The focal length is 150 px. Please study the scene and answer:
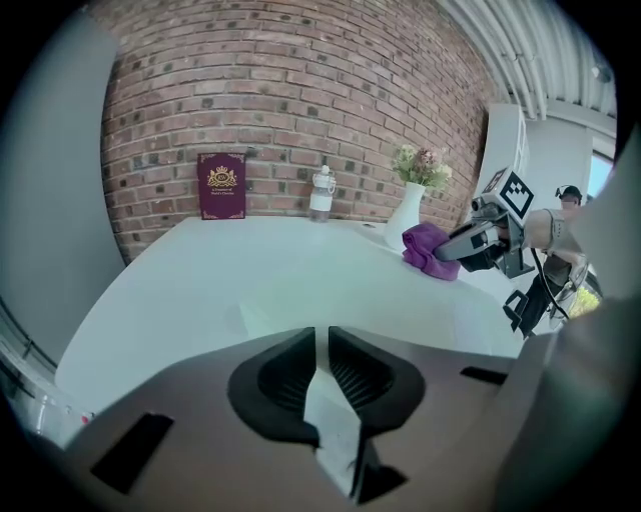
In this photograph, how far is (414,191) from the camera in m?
0.371

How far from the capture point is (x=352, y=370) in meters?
0.077

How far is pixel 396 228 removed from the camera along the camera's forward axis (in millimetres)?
419

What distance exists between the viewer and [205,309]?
0.560ft

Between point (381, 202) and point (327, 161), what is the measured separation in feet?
1.127

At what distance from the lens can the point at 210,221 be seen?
0.447 meters

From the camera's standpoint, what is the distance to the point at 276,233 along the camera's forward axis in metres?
0.426

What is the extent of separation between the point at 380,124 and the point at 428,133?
339 mm

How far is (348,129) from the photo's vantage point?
0.490 meters

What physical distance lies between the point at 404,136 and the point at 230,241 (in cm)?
84.5

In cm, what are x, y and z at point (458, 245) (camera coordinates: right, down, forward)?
(20.7, -1.2, 18.0)

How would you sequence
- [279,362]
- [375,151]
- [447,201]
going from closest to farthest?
[279,362] < [375,151] < [447,201]

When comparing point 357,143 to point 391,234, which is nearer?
point 391,234

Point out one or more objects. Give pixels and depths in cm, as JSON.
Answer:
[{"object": "cloth", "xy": [429, 250], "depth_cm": 21.7}]

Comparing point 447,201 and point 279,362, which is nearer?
point 279,362

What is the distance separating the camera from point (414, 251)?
0.232 metres

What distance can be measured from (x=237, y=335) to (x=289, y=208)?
517 millimetres

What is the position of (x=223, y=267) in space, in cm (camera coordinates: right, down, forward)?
(-18.1, 2.6, 25.6)
